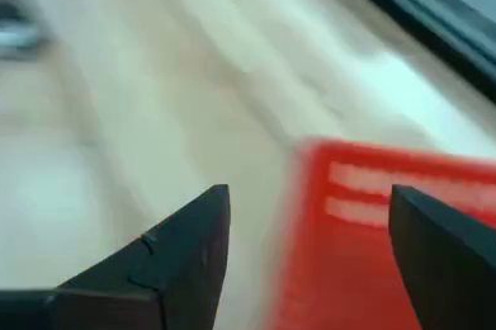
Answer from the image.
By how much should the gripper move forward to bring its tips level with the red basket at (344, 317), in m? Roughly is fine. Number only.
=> 0.05
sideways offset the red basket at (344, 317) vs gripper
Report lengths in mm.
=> 20 right
